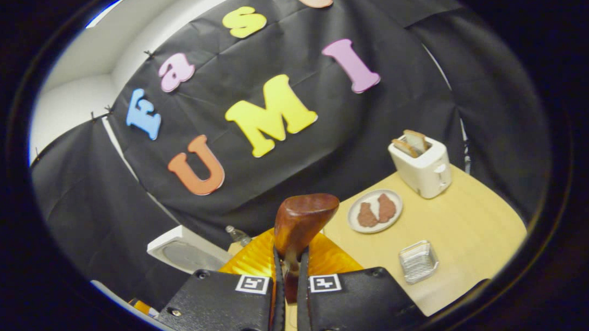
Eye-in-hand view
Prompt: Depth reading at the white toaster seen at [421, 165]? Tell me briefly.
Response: It's 0.386 metres away.

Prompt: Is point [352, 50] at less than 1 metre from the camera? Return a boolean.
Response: true

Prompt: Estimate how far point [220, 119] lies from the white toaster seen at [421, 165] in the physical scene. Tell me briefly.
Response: It comes to 0.835 metres.

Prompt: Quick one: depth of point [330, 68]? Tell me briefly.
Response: Maybe 0.654 metres.

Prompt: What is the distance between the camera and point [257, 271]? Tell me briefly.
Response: 0.078 metres, roughly.

